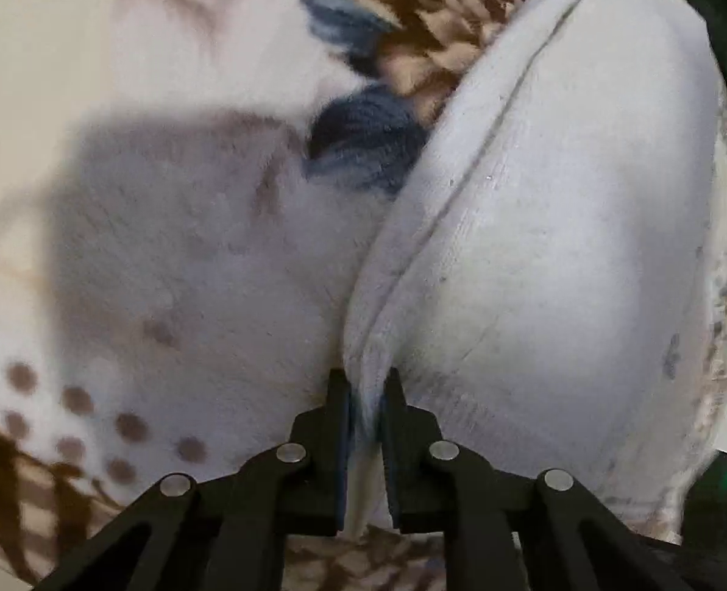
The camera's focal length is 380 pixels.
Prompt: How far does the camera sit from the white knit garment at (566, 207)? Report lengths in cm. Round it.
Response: ~16 centimetres

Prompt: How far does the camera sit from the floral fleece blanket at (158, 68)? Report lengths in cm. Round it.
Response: ~8 centimetres

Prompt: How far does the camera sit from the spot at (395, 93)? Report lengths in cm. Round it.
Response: ~11 centimetres

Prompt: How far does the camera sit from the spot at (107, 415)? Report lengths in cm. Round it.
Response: ~9 centimetres

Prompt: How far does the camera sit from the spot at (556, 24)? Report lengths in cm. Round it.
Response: ~14 centimetres

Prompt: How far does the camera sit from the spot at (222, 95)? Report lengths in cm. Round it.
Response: ~9 centimetres

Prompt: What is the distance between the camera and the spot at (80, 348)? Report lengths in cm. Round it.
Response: ~8 centimetres

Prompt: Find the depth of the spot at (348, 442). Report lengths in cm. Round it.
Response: ~9 centimetres

